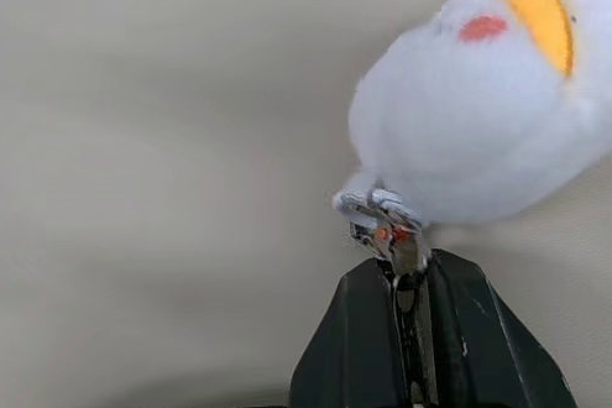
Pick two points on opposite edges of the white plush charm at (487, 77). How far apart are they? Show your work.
Real size ≈ 3.7 cm
Opposite edges: (441, 8), (559, 186)
Size in the image = √((559 - 441)² + (186 - 8)²) = 214 px
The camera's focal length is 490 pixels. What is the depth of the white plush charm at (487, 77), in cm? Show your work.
Depth = focal length · real size / size in the image = 490 · 3.7 / 214 = 8.5 cm
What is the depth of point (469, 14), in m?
0.08
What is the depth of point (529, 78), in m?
0.08
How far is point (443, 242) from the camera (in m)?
0.10
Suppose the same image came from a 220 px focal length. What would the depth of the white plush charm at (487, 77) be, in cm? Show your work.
Depth = focal length · real size / size in the image = 220 · 3.7 / 214 = 3.8 cm
